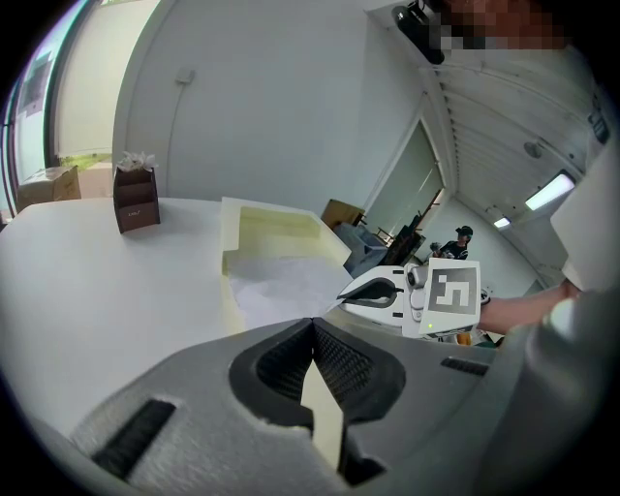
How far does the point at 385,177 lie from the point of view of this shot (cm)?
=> 154 cm
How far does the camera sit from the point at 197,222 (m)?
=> 0.32 m
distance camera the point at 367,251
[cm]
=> 135 cm
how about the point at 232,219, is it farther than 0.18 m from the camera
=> Yes
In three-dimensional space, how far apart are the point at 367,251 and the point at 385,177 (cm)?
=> 95 cm
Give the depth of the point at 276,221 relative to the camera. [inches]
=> 17 in
